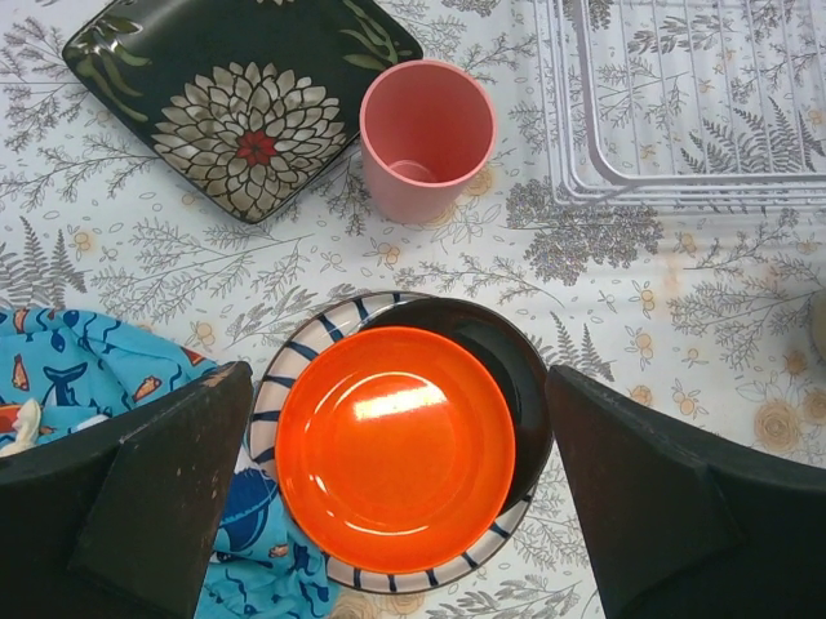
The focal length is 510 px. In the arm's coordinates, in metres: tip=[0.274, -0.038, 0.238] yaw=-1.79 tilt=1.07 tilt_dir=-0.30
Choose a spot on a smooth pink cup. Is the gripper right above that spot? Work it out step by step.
Smooth pink cup: at (429, 119)
Going straight down, the gripper lands at: (362, 394)
Error right in the image ≈ 0.038 m
Error up in the image ≈ 0.178 m
Image right, in the arm's axes = (cos(yaw), sin(yaw)) = (cos(-1.79), sin(-1.79)) = (-0.217, -0.976)
Image up, in the arm's axes = (-sin(yaw), cos(yaw)) = (0.976, -0.217)
Move = error right · image right + error up · image up = 0.038 · (-0.217, -0.976) + 0.178 · (0.976, -0.217) = (0.165, -0.076) m
Goal = tip + move = (0.274, -0.038) + (0.165, -0.076) = (0.439, -0.114) m
Distance to move = √(0.165² + (-0.076)²) = 0.182 m
Lined up (within 0.02 m)? 0.182 ≥ 0.02, so no
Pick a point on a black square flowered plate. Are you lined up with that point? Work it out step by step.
Black square flowered plate: at (241, 90)
Going straight down, the gripper lands at: (362, 394)
Error right in the image ≈ -0.093 m
Error up in the image ≈ 0.223 m
Image right, in the arm's axes = (cos(yaw), sin(yaw)) = (cos(-1.79), sin(-1.79)) = (-0.217, -0.976)
Image up, in the arm's axes = (-sin(yaw), cos(yaw)) = (0.976, -0.217)
Move = error right · image right + error up · image up = -0.093 · (-0.217, -0.976) + 0.223 · (0.976, -0.217) = (0.238, 0.042) m
Goal = tip + move = (0.274, -0.038) + (0.238, 0.042) = (0.512, 0.004) m
Distance to move = √(0.238² + 0.042²) = 0.242 m
Lined up (within 0.02 m)? 0.242 ≥ 0.02, so no
